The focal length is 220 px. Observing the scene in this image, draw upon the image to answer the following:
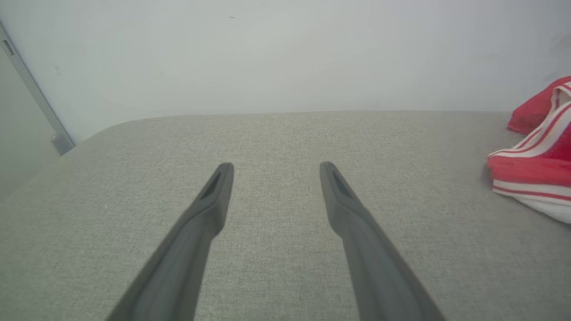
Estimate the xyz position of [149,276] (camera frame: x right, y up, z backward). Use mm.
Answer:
(-36, -33, -56)

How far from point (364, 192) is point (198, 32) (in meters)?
0.535

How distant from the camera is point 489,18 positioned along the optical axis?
1.583 ft

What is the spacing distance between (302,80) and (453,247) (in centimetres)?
49.9

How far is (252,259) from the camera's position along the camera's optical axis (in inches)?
7.04

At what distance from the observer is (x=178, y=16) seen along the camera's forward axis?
505 mm

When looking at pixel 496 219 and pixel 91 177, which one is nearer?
pixel 496 219

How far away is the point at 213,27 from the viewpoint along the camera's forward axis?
517mm

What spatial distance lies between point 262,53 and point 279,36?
0.059 meters

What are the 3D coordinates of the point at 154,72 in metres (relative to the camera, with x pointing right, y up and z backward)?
(-0.352, 0.221, -0.584)

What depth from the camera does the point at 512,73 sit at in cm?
55.1

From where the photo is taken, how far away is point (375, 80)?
0.577m

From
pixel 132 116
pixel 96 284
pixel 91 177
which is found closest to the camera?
pixel 96 284

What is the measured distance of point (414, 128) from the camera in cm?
34.9

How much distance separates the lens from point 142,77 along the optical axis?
0.592 meters

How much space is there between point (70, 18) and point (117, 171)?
0.524m

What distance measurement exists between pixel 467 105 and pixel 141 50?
2.979 feet

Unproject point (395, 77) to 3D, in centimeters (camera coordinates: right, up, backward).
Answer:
(29.8, 20.3, -57.1)

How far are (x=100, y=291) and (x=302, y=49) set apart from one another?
22.11 inches

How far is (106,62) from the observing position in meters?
0.570

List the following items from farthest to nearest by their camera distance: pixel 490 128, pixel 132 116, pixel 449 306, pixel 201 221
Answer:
pixel 132 116
pixel 490 128
pixel 449 306
pixel 201 221

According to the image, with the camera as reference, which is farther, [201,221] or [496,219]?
[496,219]

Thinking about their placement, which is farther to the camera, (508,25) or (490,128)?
(508,25)
